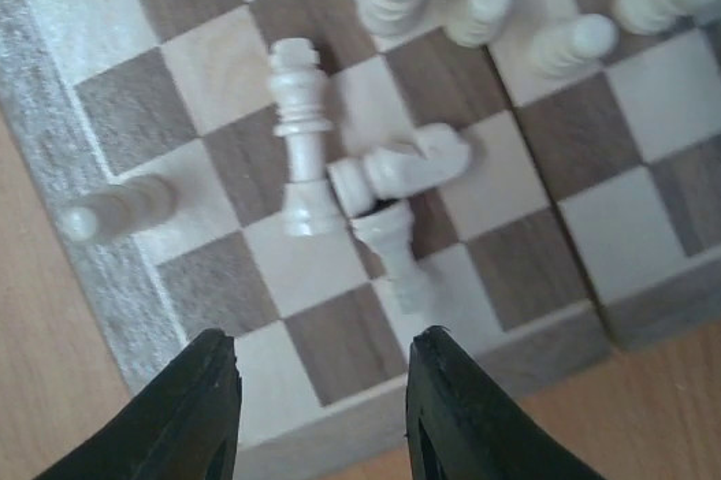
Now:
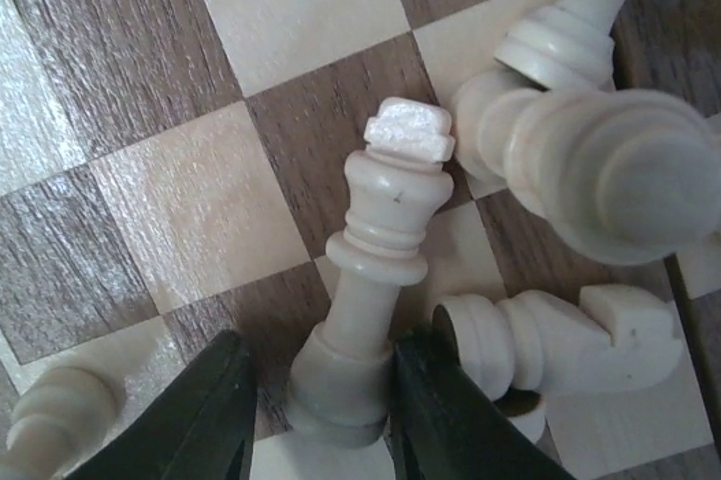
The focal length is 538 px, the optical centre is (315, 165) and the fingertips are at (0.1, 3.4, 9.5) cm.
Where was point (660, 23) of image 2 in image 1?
out of view
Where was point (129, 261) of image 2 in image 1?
[180, 105]
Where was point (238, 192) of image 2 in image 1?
[244, 56]
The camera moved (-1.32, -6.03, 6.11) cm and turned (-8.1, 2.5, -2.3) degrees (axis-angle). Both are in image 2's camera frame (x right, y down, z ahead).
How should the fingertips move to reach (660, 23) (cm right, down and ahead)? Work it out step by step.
In image 1: out of view, so can't triangulate
Depth by eye ~ 8.6 cm
Right of the camera = (x - centre x) * depth / focal length = (660 - 315) * 8.6 / 538 = 5.5 cm
Down from the camera = (y - centre y) * depth / focal length = (23 - 165) * 8.6 / 538 = -2.3 cm
From the fingertips = (right, down, depth) - fingertips = (5.5, -2.3, 8.6) - (0.1, 3.4, 9.5) = (5.4, -5.7, -0.9) cm
Would the fingertips close on that exact spot? no
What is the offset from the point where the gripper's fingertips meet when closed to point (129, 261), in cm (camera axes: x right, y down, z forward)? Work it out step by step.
In image 1: (180, 105)
Lens distortion: small
With the camera's turn undone = (180, 105) rotated by (8.1, -2.5, 2.3) degrees = (155, 19)
Shift in y = 19 - 261 = -242 px
Pixels from centre = 19 - 165 = -146 px
Depth = (focal length * move down - pixels from centre * move ahead) / shift = (538 * (-6.03) - (-146) * 6.11) / (-242) = (-3244.14 - (-892.06)) / (-242) = -2352.08 / (-242) = 9.7 cm
Right of the camera = (x - centre x) * depth / focal length = (129 - 315) * 9.7 / 538 = -3.4 cm
Down from the camera = (y - centre y) * depth / focal length = (261 - 165) * 9.7 / 538 = 1.7 cm
From the fingertips = (right, down, depth) - fingertips = (-3.4, 1.7, 9.7) - (0.1, 3.4, 9.5) = (-3.5, -1.7, 0.2) cm
Would the fingertips close on that exact spot? maybe
